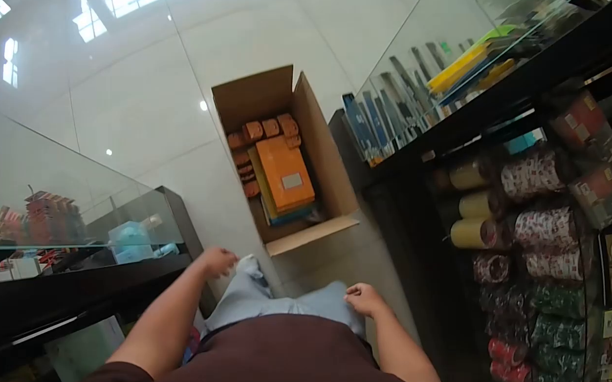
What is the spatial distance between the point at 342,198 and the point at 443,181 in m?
0.385

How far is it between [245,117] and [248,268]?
0.644 meters

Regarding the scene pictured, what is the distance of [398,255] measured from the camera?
134.4 cm

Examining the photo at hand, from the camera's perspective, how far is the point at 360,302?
668 millimetres

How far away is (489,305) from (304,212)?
0.891 meters

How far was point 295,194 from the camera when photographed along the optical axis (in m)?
1.326

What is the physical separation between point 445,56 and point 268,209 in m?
1.028

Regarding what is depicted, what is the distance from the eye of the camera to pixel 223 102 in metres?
1.064

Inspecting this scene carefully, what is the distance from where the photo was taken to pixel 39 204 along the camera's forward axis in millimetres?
449

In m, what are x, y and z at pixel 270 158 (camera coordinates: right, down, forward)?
(-0.157, -0.146, 1.339)

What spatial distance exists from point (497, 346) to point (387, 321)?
69.6 centimetres

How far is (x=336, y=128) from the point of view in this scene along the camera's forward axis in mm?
1323

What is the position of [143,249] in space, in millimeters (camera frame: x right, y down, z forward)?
(-442, 156, 723)

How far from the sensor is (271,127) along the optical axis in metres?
1.324

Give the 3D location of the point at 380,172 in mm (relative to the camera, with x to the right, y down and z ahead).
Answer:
(305, -78, 1212)

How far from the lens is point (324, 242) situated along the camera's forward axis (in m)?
1.381

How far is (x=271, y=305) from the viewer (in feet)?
1.935
